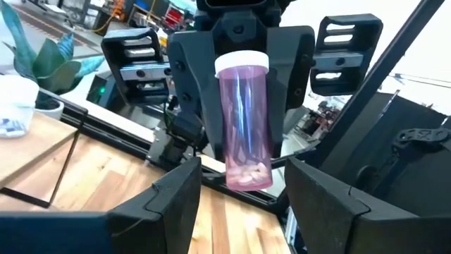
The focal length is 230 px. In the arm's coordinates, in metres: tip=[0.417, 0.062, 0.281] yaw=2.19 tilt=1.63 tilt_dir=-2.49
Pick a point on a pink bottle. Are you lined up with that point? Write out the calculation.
Pink bottle: pixel (242, 66)
Spot straight below the gripper: (248, 168)
Gap right in the image ≈ -0.025 m
Gap up in the image ≈ 0.010 m
Image right, in the arm's axes = (cos(yaw), sin(yaw)) = (cos(2.19), sin(2.19)) = (-0.580, 0.814)
Image up, in the arm's axes = (-sin(yaw), cos(yaw)) = (-0.814, -0.580)
Move = gap right × image right + gap up × image up = -0.025 × (-0.580, 0.814) + 0.010 × (-0.814, -0.580) = (0.006, -0.026) m
Goal = tip + move = (0.417, 0.062) + (0.006, -0.026) = (0.423, 0.036) m
Distance to move = √(0.006² + (-0.026)²) = 0.027 m
Lined up (within 0.02 m)? 0.027 ≥ 0.02, so no
